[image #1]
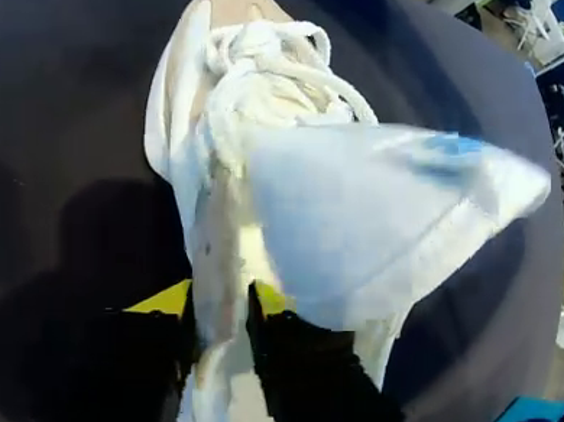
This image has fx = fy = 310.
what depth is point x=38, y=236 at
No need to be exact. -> Approx. 142 millimeters.
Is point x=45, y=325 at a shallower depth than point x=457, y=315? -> Yes.
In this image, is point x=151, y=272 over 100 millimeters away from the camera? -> Yes.
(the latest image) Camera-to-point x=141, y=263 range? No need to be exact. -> Approx. 166 millimeters.
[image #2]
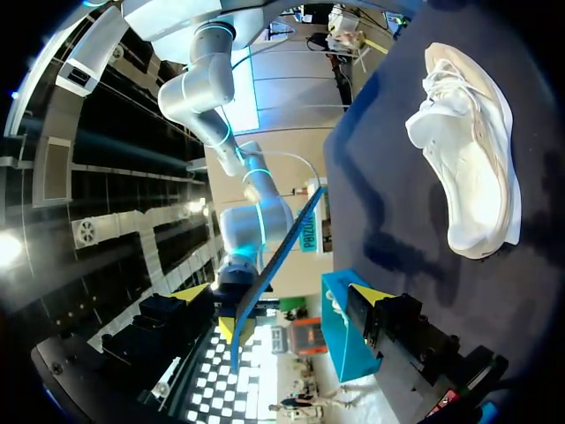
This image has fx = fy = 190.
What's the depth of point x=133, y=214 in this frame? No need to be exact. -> Approx. 3816 millimeters.
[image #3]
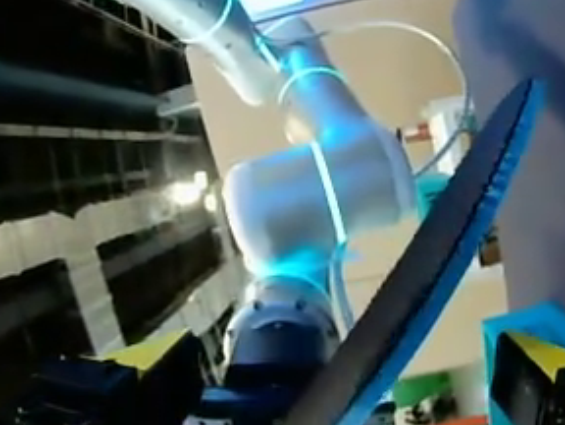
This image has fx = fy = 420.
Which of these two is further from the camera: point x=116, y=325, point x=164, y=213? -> Point x=164, y=213.
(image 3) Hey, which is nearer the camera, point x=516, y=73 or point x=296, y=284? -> Point x=296, y=284.
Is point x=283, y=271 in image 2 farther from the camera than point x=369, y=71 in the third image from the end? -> Yes.
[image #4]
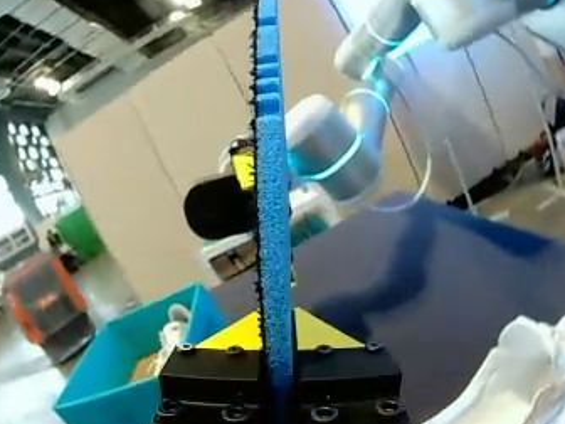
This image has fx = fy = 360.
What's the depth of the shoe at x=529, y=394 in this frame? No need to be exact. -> Approx. 273 millimeters.
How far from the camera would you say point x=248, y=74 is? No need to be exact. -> Approx. 2243 millimeters.
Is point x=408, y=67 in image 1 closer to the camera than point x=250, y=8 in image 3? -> Yes.
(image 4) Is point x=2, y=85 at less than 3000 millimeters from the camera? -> No.
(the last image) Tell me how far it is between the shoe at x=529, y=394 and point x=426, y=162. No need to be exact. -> Approx. 2209 millimeters.
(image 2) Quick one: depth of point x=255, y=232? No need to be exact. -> Approx. 434 millimeters.
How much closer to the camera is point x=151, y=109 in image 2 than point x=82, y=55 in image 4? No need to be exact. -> 2194 millimeters.
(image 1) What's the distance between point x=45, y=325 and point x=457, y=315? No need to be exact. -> Approx. 353 millimeters.
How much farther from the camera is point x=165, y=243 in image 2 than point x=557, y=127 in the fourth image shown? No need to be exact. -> 2993 millimeters.
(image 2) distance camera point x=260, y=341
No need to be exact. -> Approx. 5694 millimeters.
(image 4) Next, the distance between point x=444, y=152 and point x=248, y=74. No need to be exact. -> Approx. 1461 millimeters.
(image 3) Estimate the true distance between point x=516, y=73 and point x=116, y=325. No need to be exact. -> Approx. 5805 millimeters.
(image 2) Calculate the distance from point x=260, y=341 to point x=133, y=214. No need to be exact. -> Approx. 5869 millimeters.
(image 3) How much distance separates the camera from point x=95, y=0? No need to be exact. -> Approx. 5391 millimeters.
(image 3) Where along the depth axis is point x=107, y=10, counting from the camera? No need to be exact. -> Approx. 5652 millimeters.
